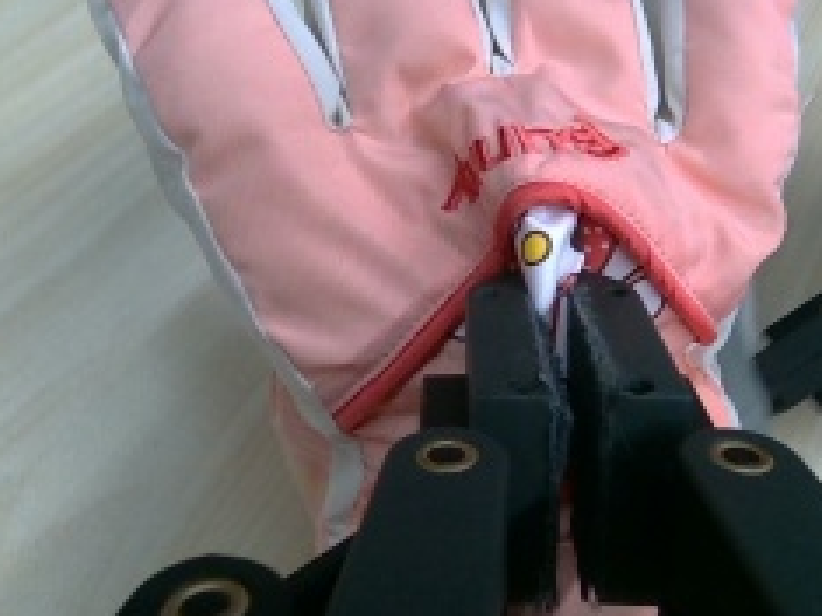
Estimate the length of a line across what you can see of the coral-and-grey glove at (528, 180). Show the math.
Physical span ≈ 10.1 cm
Edges: (186, 219), (791, 151)
Apparent span = √((791 − 186)² + (219 − 151)²) = 609 px
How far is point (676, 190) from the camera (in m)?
0.123
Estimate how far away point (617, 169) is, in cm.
11.0
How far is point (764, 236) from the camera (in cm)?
13.3
